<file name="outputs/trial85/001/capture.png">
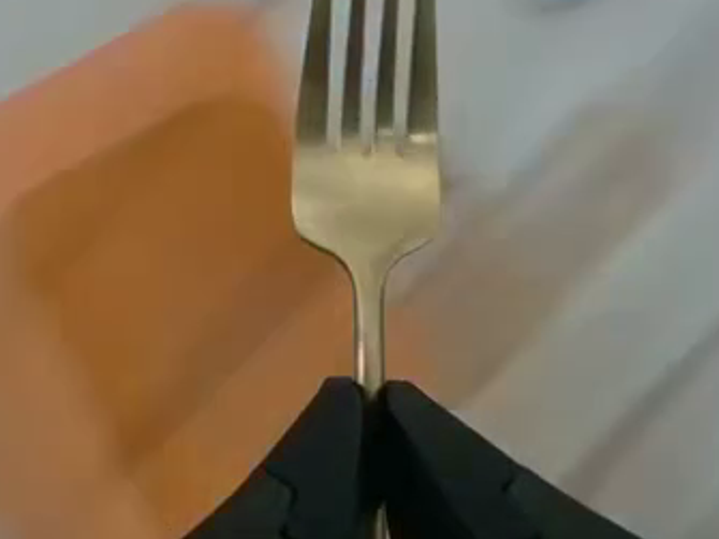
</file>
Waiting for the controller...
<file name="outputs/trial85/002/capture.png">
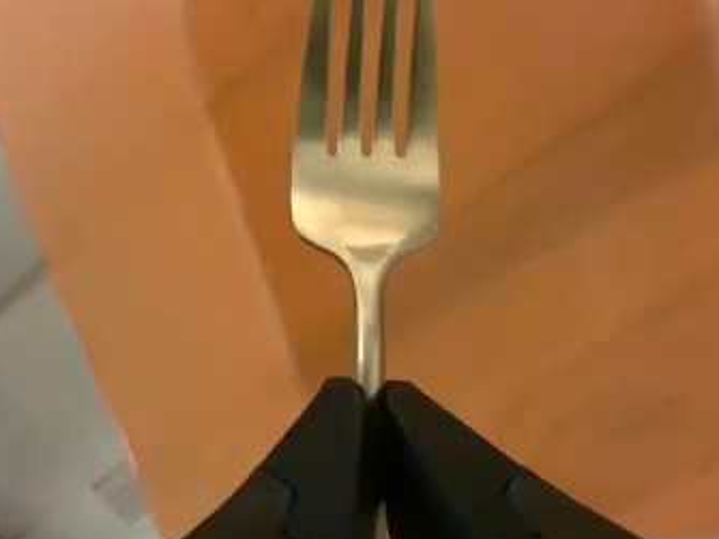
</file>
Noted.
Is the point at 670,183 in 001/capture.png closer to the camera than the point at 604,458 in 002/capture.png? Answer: no
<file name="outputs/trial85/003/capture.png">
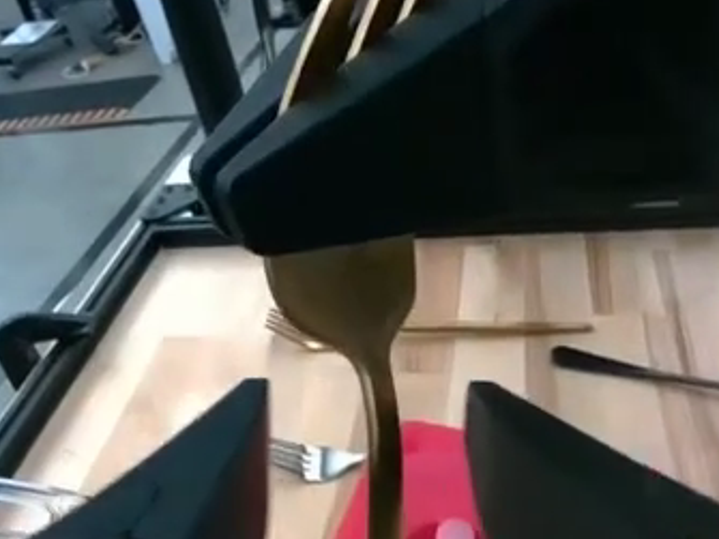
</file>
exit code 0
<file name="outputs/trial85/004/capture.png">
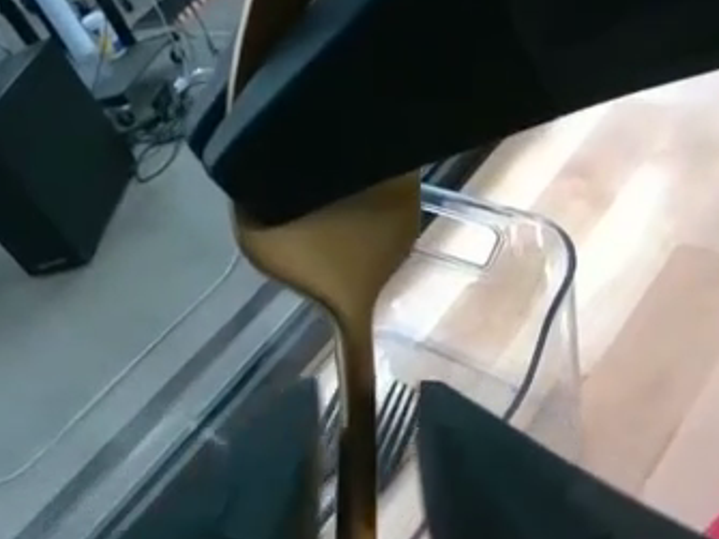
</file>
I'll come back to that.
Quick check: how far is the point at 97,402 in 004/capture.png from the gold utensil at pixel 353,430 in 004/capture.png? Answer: 1844 millimetres
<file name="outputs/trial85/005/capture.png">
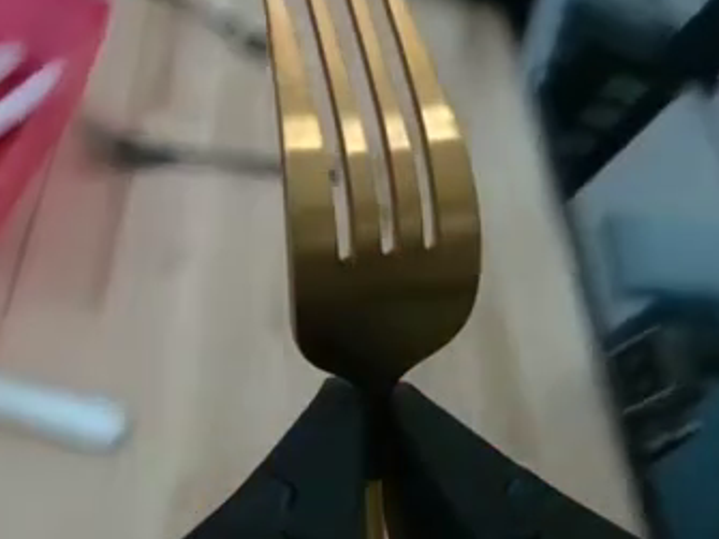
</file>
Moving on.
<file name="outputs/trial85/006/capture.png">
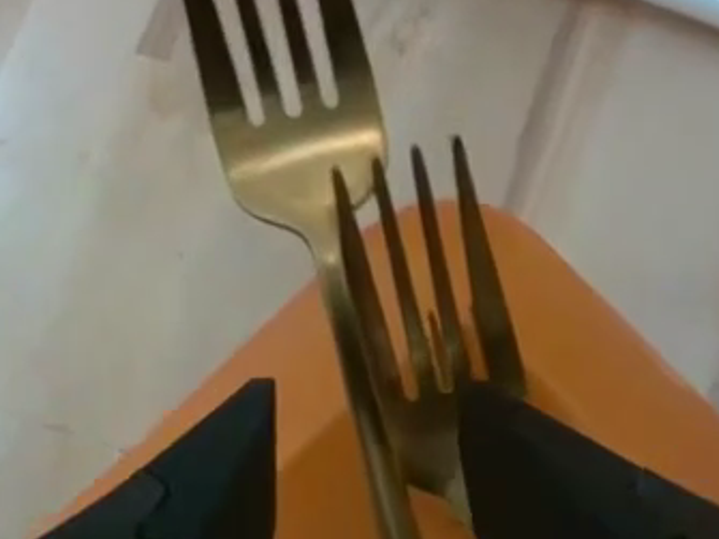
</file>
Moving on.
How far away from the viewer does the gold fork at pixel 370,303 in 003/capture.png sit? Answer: 107 millimetres
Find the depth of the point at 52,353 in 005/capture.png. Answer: 318 millimetres
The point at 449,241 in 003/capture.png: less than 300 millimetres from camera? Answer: no
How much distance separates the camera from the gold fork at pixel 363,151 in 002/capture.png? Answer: 110 millimetres
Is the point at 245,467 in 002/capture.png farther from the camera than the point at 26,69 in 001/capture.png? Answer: no
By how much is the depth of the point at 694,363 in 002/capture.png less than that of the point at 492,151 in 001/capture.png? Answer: 73 millimetres
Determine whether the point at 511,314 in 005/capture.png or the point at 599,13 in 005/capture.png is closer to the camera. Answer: the point at 511,314 in 005/capture.png
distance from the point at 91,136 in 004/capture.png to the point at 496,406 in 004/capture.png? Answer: 2390 millimetres
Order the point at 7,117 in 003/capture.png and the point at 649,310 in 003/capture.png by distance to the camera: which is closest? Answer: the point at 649,310 in 003/capture.png
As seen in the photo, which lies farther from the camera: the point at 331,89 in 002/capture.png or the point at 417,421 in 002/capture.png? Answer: the point at 331,89 in 002/capture.png
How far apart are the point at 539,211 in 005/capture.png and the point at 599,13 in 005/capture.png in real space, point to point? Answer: 344 millimetres
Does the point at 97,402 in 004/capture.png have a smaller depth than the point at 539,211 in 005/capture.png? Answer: no
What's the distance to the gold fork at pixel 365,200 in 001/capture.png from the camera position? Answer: 110 millimetres
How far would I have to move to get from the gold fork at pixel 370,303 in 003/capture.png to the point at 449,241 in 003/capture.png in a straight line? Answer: 461 millimetres
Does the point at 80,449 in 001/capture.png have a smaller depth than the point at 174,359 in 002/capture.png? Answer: no
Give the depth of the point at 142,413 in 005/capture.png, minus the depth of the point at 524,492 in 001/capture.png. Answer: 251 millimetres
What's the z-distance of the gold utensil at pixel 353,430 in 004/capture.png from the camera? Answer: 93 millimetres
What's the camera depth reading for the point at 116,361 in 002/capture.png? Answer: 186 millimetres
